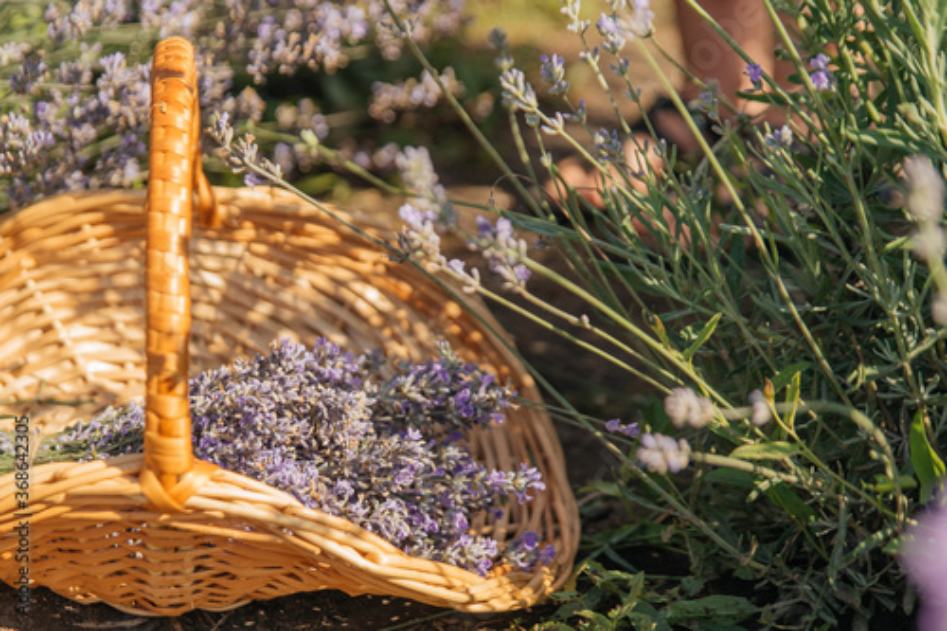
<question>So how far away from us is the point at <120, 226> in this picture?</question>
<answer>About 100.8 cm.</answer>
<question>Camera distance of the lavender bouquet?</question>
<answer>About 82.7 cm.</answer>
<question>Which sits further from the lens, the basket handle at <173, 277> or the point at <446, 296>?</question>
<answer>The point at <446, 296>.</answer>
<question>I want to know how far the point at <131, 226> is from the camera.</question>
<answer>About 101.1 cm.</answer>
